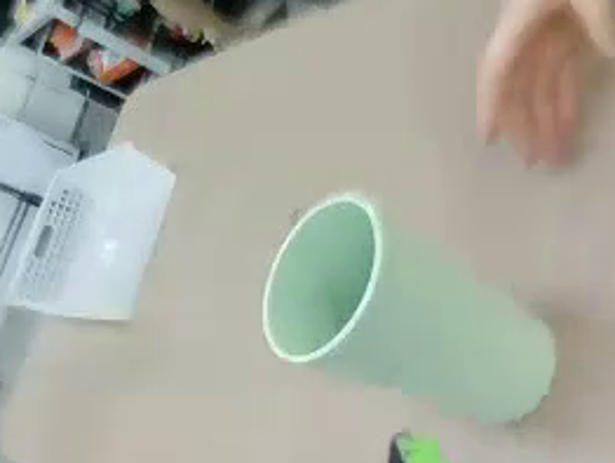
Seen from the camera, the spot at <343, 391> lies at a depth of 619 mm.
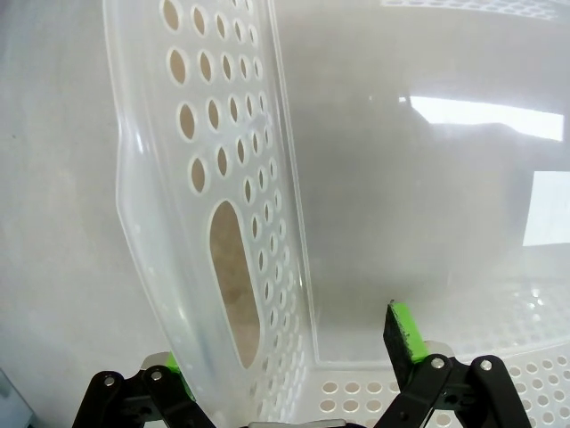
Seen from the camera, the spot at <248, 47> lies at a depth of 108 mm.
